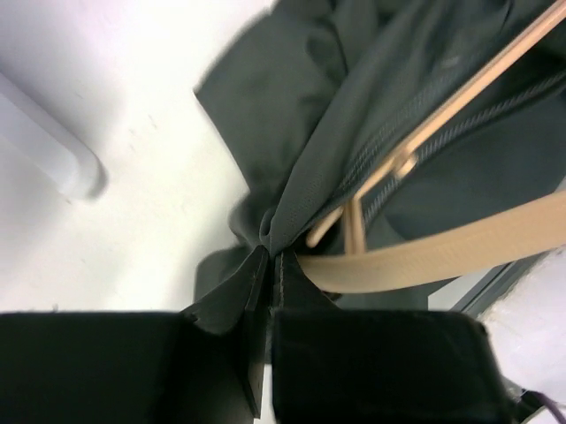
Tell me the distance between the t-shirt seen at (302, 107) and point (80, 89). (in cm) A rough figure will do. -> 16 cm
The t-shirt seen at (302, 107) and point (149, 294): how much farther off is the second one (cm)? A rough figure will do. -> 8 cm
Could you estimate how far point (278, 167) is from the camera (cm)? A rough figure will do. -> 25 cm
